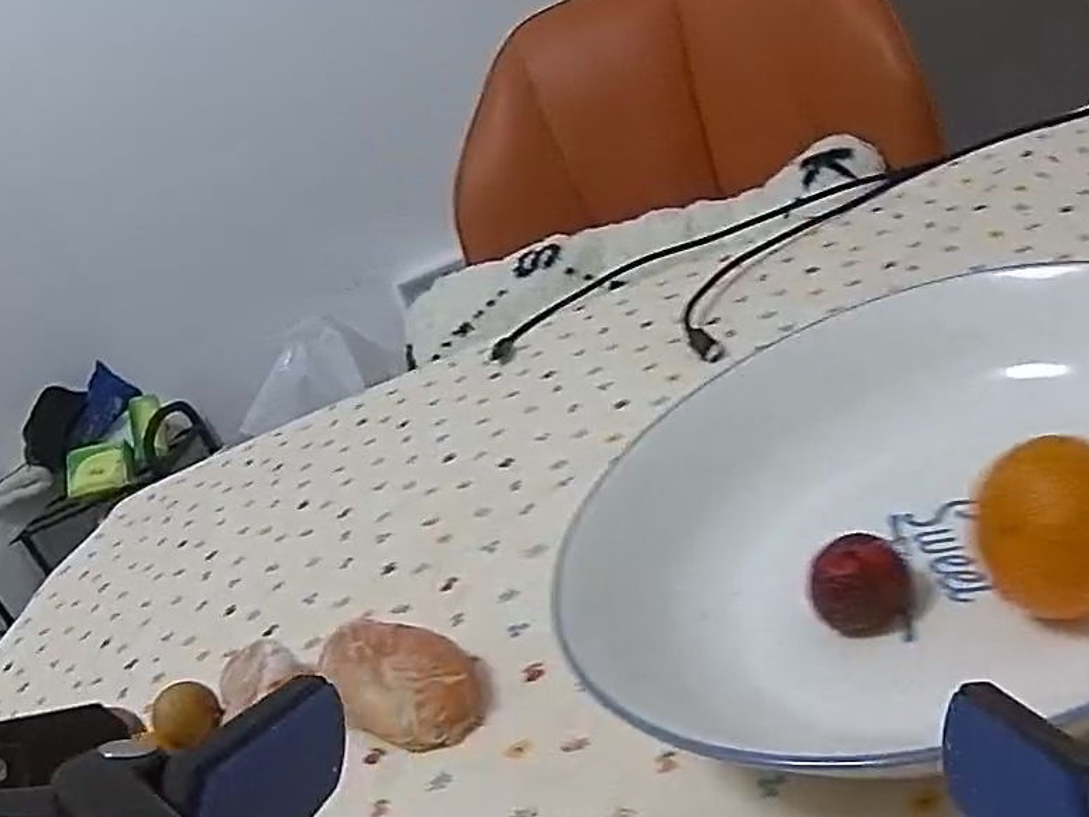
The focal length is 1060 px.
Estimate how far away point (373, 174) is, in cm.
177.1
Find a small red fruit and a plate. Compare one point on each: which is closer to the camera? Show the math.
Small red fruit: pixel (862, 587), depth ≈ 25.2 cm
Plate: pixel (871, 421), depth ≈ 32.7 cm
Comparison: 25.2 < 32.7
Answer: small red fruit
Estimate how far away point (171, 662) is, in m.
0.42
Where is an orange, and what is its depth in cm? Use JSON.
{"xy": [1058, 510], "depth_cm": 21.5}
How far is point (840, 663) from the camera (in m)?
0.25
